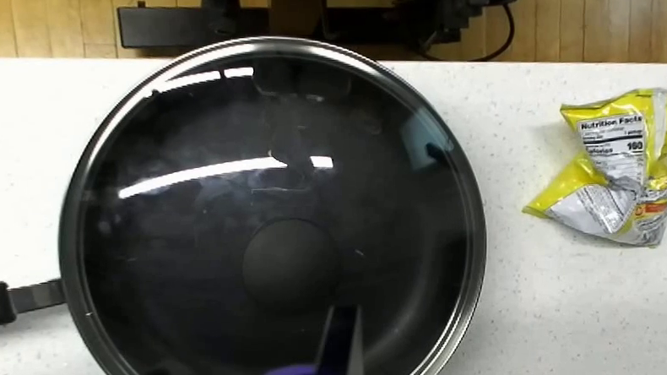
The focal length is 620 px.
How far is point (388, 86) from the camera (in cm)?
42.2
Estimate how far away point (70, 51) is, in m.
1.196
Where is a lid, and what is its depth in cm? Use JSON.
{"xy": [273, 201], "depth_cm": 46.4}
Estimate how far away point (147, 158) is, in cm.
42.8
